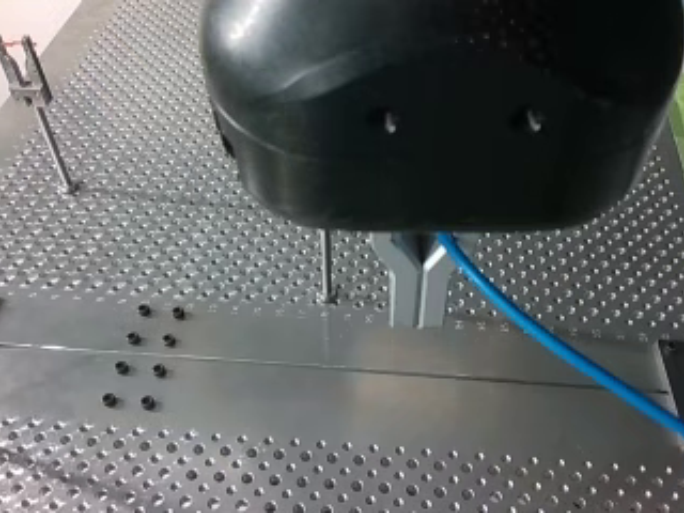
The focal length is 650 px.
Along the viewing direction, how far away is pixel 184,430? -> 0.500 meters.
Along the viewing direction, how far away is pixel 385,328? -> 0.567 meters.
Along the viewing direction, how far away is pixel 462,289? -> 0.598 meters.
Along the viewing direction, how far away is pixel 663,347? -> 0.547 meters.
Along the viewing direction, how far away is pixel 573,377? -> 0.532 meters.
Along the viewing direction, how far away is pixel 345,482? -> 0.470 meters.
